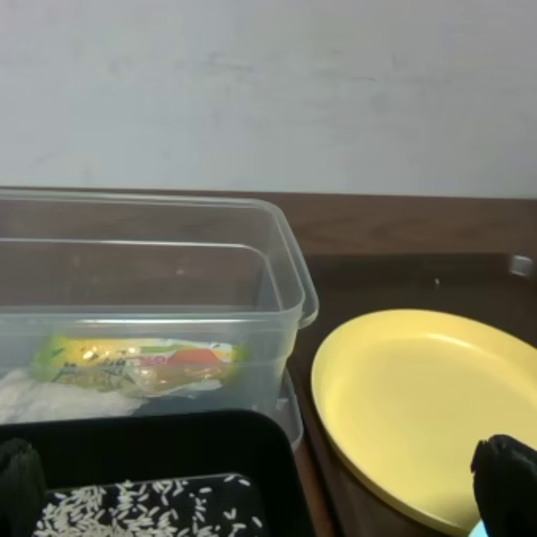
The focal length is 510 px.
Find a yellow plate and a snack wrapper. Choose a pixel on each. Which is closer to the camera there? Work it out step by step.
Yellow plate: at (429, 383), depth ≈ 35.0 cm
Snack wrapper: at (137, 367), depth ≈ 30.0 cm
Compare the depths: 30.0 < 35.0
Closer: snack wrapper
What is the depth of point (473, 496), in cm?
27.6
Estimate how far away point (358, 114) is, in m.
0.576
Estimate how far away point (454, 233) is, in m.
0.563
